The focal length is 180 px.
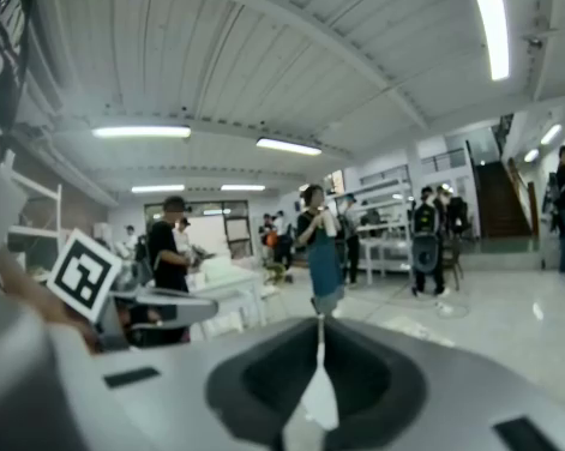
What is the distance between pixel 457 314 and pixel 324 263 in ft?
5.154

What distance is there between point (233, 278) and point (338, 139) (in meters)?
3.369

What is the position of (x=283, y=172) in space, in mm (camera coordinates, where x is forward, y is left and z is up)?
(5275, -9, 1589)

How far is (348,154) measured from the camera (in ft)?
13.376

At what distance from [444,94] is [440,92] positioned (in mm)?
77

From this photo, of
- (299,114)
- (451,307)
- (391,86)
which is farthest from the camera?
(299,114)

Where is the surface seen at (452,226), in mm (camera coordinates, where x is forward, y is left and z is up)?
(2907, -3779, 7)

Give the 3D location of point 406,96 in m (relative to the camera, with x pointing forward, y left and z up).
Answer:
(1.917, -1.722, 1.965)

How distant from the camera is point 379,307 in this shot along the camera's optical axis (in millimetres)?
1917

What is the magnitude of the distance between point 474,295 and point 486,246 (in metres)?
1.946

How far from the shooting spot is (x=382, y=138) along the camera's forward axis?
10.968ft

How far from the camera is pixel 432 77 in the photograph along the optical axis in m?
1.432

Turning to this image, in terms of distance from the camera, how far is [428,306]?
1555 millimetres

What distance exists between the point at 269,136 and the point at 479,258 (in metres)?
4.316

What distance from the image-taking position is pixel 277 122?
2786 mm

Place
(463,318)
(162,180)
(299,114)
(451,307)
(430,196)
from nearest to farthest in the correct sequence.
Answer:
(463,318), (451,307), (430,196), (299,114), (162,180)

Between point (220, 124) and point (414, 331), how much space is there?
10.584 ft

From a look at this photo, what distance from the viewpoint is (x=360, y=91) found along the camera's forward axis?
6.527 feet

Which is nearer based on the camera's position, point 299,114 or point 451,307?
point 451,307

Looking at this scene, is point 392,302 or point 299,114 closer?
point 392,302

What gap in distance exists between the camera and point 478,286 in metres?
1.481

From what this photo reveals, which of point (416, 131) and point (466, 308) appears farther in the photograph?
point (416, 131)

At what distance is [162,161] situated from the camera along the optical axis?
355.0cm
